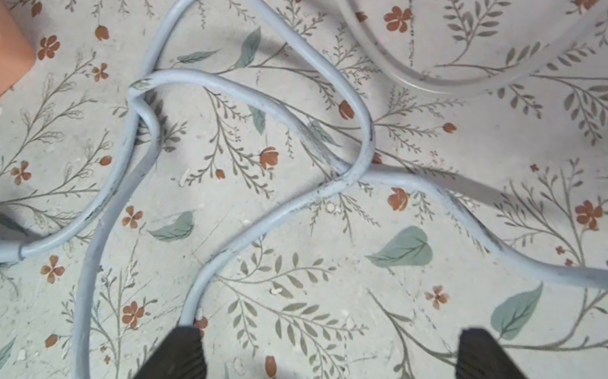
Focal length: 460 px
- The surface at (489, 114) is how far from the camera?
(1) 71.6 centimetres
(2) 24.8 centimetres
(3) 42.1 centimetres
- 2
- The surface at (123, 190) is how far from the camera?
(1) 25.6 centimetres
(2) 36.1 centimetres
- 1
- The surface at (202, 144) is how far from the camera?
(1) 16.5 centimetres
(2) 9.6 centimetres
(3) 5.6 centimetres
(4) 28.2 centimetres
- 4
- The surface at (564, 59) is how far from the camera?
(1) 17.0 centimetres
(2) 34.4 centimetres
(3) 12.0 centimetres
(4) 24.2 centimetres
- 4
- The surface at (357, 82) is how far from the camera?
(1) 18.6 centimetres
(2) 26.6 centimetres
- 2
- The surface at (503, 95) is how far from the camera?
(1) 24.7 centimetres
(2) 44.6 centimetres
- 1
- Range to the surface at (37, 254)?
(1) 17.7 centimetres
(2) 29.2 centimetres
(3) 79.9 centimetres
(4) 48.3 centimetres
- 2
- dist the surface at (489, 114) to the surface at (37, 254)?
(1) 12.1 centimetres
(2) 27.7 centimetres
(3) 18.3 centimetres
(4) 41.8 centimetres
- 2
